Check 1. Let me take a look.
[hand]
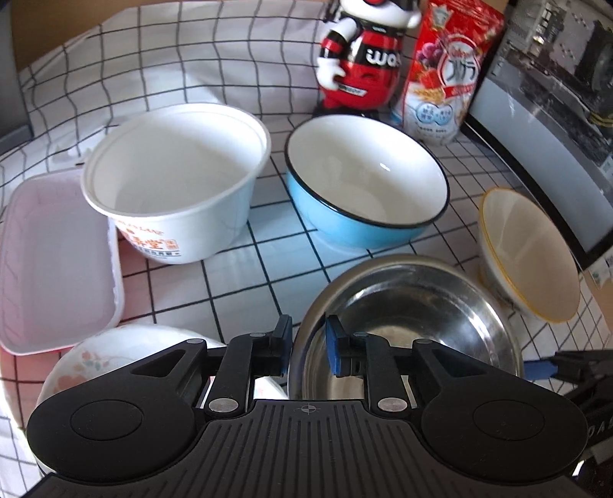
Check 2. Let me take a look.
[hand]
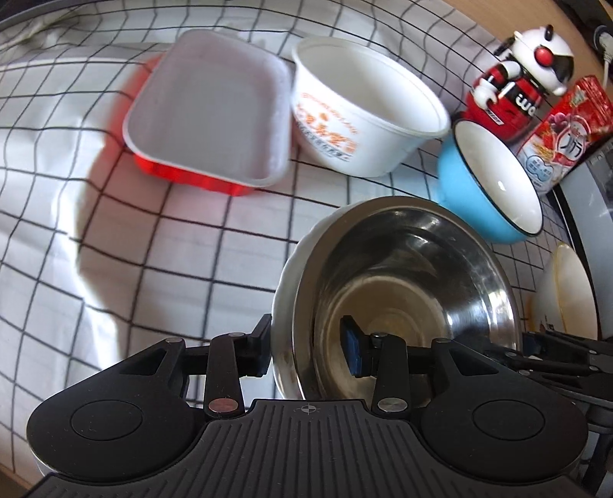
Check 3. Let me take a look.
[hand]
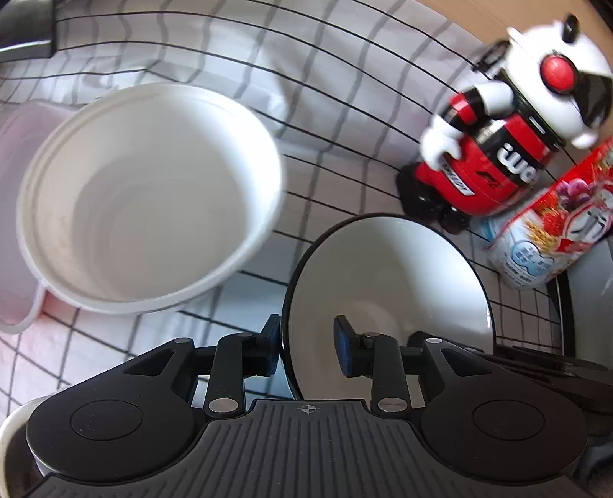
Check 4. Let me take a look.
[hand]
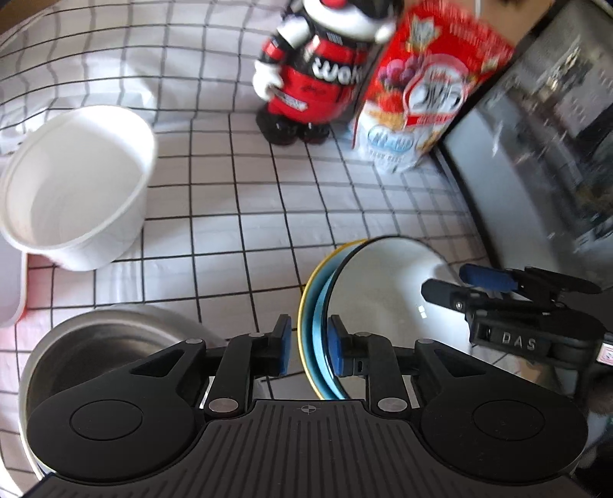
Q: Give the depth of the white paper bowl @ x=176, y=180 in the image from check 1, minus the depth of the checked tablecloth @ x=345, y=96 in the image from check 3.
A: 3.7 centimetres.
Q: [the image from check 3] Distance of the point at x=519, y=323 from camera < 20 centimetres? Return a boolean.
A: False
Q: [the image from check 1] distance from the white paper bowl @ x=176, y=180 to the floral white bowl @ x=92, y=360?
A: 19.4 centimetres.
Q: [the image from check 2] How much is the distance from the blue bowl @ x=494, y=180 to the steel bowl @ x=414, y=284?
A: 19.8 centimetres.
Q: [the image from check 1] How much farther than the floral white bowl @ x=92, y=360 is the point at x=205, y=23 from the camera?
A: 11.0 centimetres.
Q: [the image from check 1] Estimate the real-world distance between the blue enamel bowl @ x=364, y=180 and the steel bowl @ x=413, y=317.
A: 14.7 centimetres.
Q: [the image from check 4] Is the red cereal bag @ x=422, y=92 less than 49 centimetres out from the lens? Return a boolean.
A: True
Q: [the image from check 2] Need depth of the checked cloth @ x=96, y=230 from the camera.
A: 15.1 centimetres.
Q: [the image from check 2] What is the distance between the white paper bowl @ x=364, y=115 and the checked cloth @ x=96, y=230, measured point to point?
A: 19.2 centimetres.
